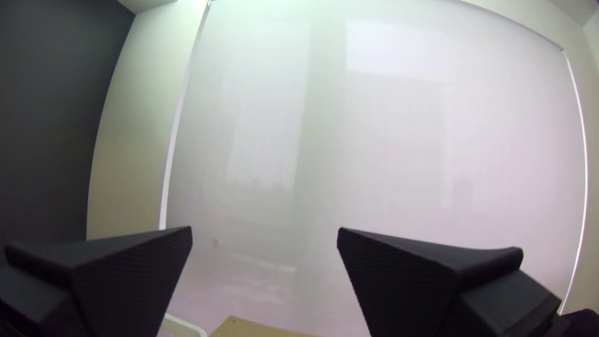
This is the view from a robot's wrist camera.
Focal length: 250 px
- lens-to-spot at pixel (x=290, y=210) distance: 74.3 cm.
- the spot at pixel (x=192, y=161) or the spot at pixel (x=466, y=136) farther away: The spot at pixel (x=192, y=161).
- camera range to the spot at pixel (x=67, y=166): 79.4 cm.
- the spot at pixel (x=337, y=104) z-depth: 76.4 cm.
